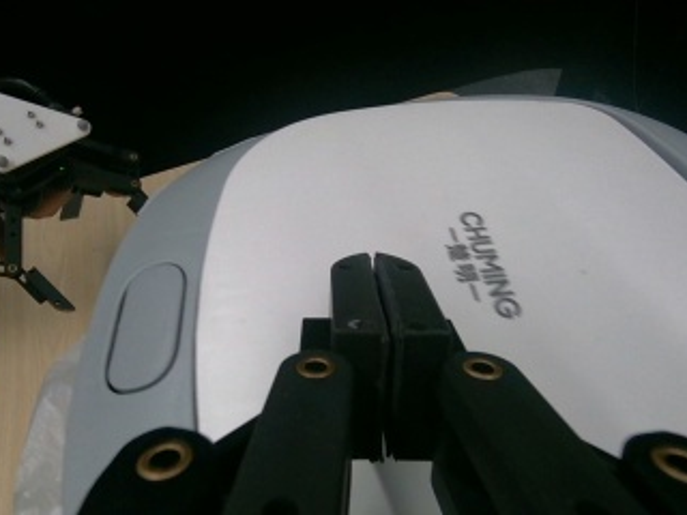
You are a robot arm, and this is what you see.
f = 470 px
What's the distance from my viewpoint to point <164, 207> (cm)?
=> Close to 16.2 centimeters.
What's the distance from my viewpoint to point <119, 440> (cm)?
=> Close to 10.8 centimeters.
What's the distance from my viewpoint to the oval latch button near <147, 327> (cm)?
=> Close to 12.8 centimeters.
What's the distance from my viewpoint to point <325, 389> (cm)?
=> Close to 6.5 centimeters.
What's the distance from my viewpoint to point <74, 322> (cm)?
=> Close to 43.2 centimeters.
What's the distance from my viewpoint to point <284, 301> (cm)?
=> Close to 12.7 centimeters.
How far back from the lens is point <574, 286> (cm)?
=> 12.2 centimeters from the camera.
